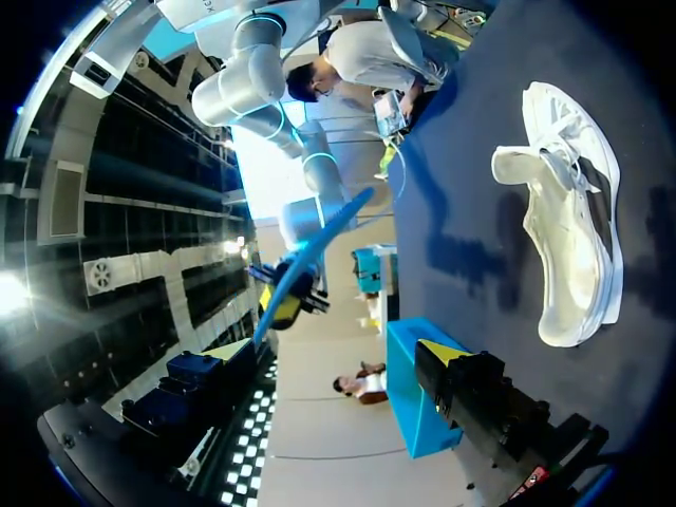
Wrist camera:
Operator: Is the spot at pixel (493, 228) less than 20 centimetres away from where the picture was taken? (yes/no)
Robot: no
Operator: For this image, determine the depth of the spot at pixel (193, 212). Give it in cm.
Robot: 424.6
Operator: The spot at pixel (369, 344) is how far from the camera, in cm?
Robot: 267.4
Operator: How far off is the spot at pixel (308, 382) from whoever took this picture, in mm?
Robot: 2307
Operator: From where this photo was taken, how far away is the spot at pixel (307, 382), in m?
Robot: 2.307
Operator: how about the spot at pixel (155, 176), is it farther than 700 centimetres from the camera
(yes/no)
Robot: no
